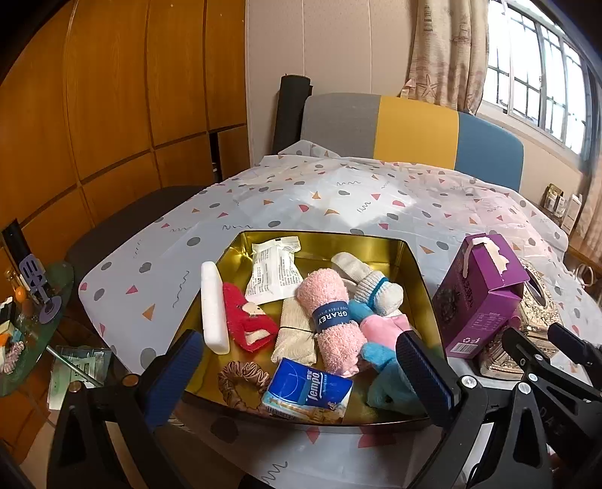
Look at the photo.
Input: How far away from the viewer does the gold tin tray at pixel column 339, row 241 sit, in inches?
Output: About 14.7 in.
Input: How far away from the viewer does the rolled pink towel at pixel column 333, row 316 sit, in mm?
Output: The rolled pink towel at pixel column 333, row 316 sits about 231 mm away.
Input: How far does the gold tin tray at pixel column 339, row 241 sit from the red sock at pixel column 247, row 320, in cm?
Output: That's roughly 20.3 cm.
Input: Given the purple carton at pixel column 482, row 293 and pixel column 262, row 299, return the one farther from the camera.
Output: It's pixel column 262, row 299.
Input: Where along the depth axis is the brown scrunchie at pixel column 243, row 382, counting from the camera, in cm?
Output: 22.3 cm.
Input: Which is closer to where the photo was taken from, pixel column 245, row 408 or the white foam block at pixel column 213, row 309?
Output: Pixel column 245, row 408 is nearer the lens.
